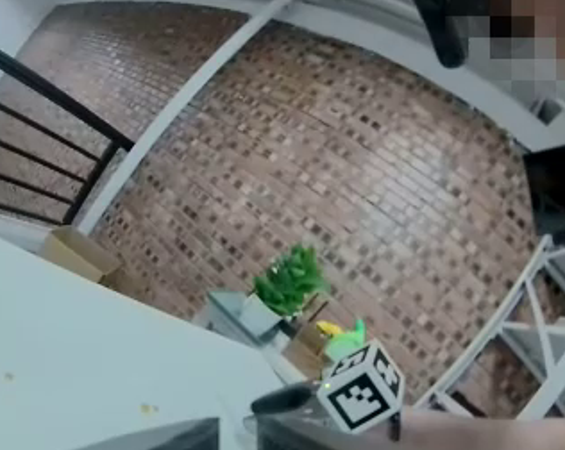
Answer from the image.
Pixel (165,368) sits 0.31 m from the camera.
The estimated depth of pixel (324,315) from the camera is 1.24 m.
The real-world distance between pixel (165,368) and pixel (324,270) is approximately 1.06 m.
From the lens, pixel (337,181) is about 1.42 m away.
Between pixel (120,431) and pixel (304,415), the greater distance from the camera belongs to pixel (304,415).
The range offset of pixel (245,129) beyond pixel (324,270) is 0.31 m.
